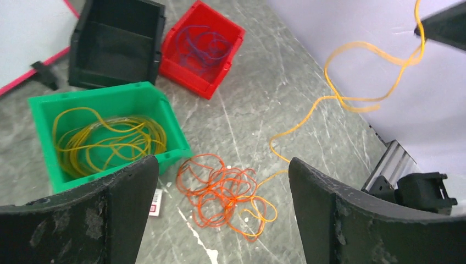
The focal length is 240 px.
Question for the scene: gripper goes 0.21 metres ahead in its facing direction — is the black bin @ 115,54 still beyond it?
yes
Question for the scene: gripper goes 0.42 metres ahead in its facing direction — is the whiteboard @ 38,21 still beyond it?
no
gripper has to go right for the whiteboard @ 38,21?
no
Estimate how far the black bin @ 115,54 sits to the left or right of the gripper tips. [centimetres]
left 21.2 centimetres
